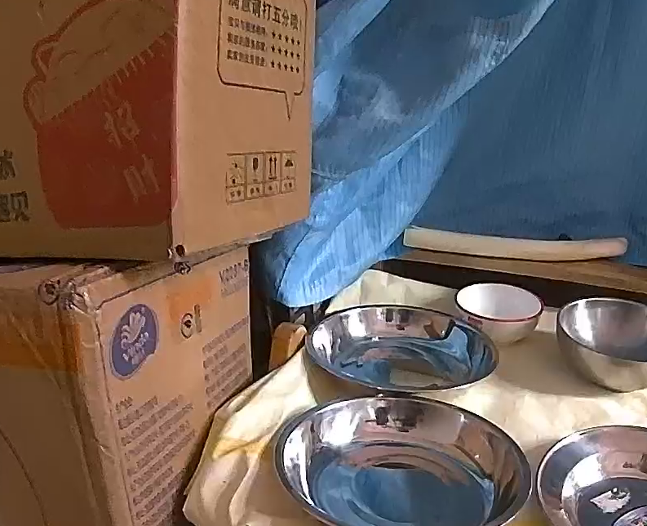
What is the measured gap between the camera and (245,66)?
0.353 meters

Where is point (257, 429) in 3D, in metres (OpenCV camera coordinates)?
(-0.046, 0.112, 0.407)

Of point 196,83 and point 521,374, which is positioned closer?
point 196,83

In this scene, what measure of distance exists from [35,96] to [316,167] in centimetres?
21.9

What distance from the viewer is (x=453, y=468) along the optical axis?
39.5 cm

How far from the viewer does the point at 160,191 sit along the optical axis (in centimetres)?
30.9

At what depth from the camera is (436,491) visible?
377 mm

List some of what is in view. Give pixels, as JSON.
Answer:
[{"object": "steel bowl", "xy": [623, 344]}]

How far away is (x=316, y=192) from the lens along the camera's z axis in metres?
0.492

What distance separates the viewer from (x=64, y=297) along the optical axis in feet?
0.980

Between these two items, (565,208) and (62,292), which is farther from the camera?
(565,208)

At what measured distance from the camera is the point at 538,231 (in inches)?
25.46

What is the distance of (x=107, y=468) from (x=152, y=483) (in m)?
0.042

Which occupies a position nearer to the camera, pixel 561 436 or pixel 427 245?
pixel 561 436

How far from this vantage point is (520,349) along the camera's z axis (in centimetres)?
55.7

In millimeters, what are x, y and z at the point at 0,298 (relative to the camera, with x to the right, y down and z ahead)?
(-184, 11, 313)

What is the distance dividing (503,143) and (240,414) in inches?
15.65

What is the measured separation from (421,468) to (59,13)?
37.5cm
